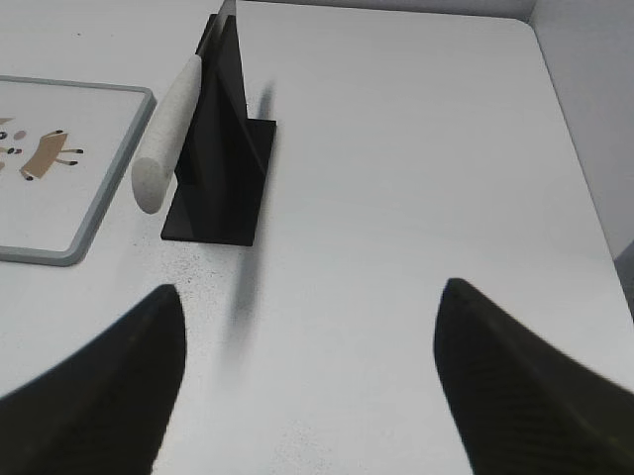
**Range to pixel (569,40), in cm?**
Roughly 54.5 cm

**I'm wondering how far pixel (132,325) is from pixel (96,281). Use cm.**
Roughly 33.2 cm

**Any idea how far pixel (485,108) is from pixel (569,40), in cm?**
Roughly 12.4 cm

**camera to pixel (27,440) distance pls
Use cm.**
Roughly 6.1 cm

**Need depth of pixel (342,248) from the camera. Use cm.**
Roughly 41.9 cm

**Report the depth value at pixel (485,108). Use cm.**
Roughly 53.4 cm

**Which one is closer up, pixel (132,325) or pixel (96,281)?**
Pixel (132,325)

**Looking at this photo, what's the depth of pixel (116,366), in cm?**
Roughly 8.2 cm

